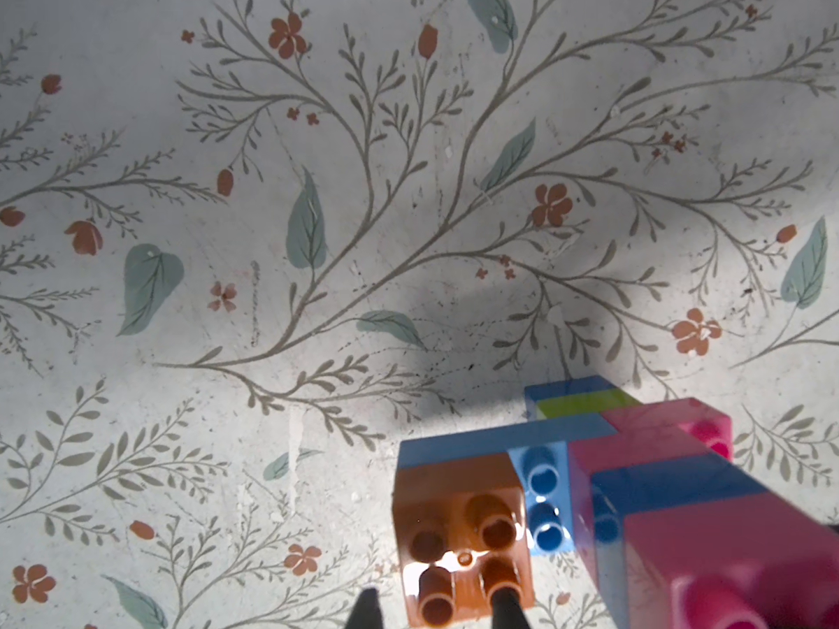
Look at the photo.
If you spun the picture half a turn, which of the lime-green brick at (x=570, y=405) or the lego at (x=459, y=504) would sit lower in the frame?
The lime-green brick.
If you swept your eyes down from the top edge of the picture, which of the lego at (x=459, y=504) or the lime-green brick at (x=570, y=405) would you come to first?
The lime-green brick.
